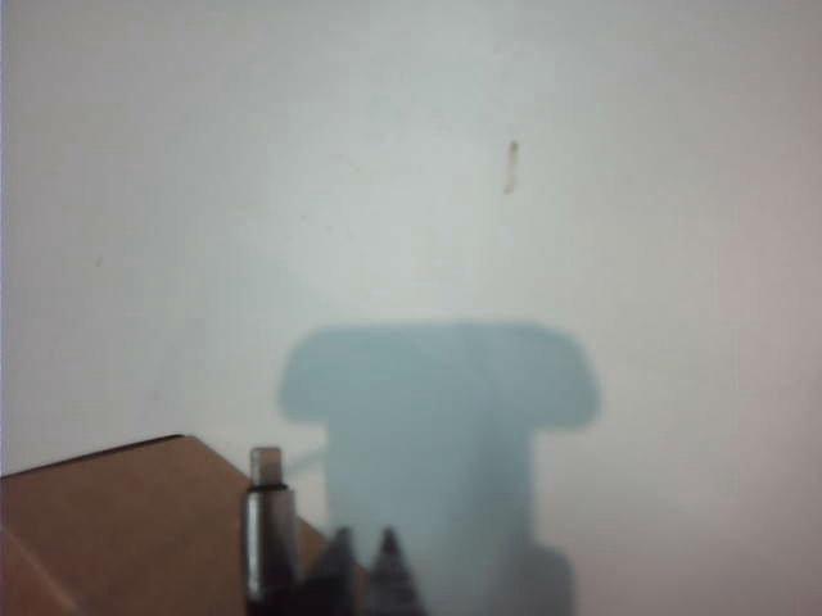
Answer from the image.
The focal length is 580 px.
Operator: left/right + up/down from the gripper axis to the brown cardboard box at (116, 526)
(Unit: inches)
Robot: 2.3 in left, 1.0 in down.
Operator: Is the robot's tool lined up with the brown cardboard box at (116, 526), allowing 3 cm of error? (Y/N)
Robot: N.
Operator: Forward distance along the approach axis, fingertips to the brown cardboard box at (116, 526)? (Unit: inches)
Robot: About 1.0 in.
